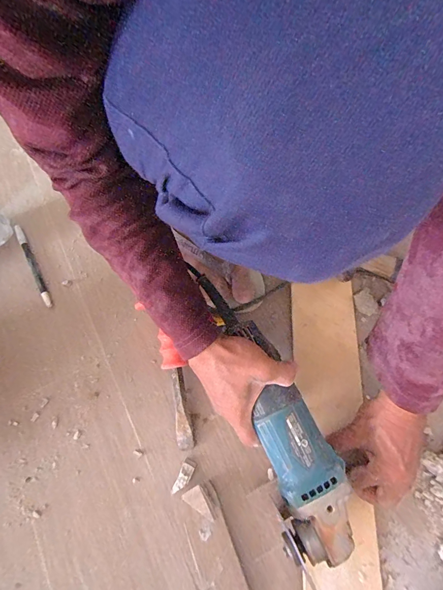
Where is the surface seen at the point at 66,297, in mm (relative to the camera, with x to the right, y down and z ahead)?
(-226, 3, 487)

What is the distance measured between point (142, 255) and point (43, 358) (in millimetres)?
255

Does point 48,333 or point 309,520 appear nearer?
point 309,520

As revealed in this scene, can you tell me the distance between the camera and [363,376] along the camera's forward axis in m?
0.449

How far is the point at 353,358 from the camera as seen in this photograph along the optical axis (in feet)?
1.491

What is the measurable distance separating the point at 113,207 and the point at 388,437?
0.354 metres

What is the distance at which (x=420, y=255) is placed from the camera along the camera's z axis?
0.309m

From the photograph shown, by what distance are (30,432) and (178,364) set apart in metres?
0.211

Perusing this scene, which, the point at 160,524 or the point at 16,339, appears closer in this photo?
the point at 160,524

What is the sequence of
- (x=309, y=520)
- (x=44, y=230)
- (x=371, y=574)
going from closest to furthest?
(x=309, y=520) < (x=371, y=574) < (x=44, y=230)

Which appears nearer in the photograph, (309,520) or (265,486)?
(309,520)

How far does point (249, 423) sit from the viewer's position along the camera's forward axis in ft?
1.146

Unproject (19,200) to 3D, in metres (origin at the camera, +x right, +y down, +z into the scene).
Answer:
(-0.329, -0.153, 0.544)

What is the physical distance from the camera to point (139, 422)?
0.436m

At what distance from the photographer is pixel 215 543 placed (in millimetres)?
385

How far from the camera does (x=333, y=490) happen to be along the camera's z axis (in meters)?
0.320

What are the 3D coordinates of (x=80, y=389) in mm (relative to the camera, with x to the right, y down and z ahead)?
(-188, 127, 448)

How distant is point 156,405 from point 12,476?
0.191m

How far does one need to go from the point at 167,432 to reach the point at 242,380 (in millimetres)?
165

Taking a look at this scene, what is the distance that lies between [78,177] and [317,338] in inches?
13.65

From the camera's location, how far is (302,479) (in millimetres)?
322

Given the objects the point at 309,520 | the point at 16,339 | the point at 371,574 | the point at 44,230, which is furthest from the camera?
the point at 44,230

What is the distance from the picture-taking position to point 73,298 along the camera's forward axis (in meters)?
0.487
